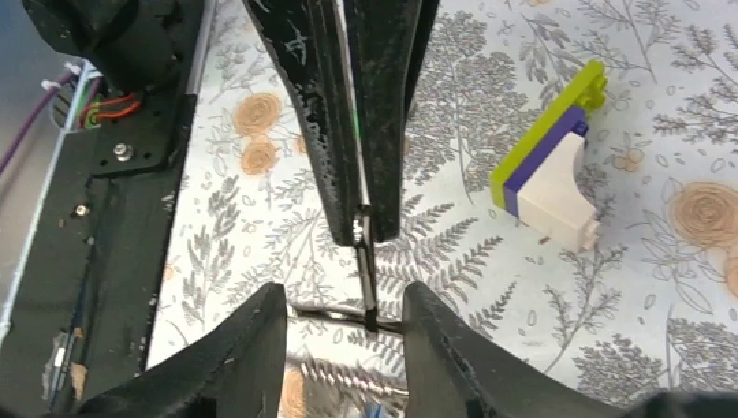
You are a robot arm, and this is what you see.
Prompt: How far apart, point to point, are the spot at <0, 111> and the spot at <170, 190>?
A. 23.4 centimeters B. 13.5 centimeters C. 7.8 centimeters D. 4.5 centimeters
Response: A

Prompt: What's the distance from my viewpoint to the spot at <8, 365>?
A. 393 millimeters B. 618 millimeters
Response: A

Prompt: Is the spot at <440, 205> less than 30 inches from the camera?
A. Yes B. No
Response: A

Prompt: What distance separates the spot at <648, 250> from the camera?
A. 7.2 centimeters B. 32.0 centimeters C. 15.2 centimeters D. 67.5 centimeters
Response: B

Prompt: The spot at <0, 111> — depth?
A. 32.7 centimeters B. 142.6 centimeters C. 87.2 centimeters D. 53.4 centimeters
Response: D

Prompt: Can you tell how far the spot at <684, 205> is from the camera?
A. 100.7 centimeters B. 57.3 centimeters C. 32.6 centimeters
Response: C

